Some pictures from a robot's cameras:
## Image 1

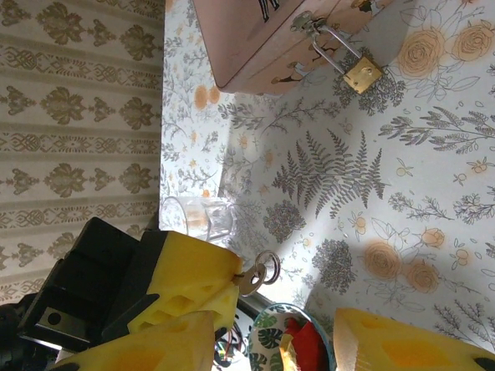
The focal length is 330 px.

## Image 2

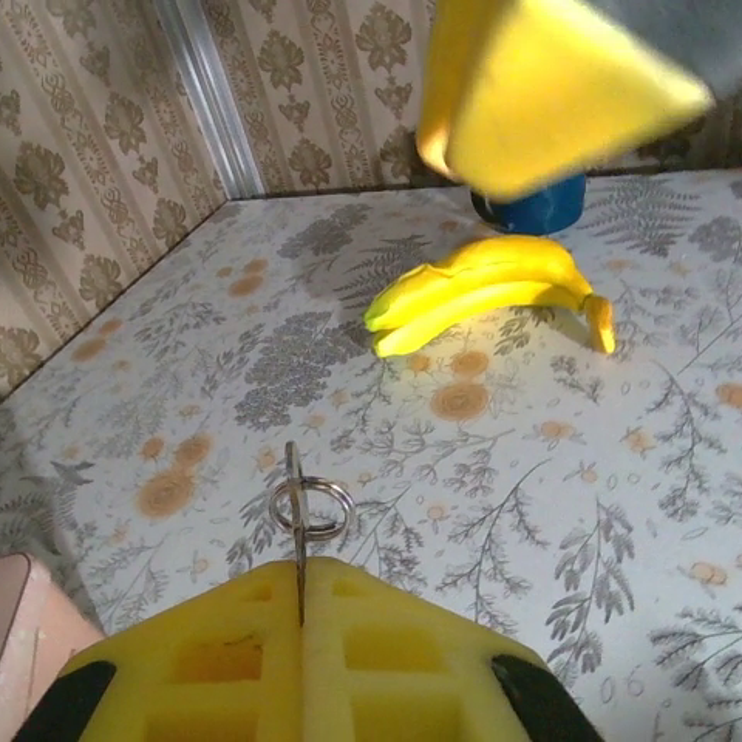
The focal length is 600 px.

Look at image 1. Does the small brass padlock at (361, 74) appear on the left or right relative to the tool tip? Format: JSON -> {"estimate": "right"}
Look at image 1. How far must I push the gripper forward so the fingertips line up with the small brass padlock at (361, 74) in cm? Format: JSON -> {"estimate_cm": 25.5}
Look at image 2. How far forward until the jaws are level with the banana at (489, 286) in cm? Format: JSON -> {"estimate_cm": 37.2}
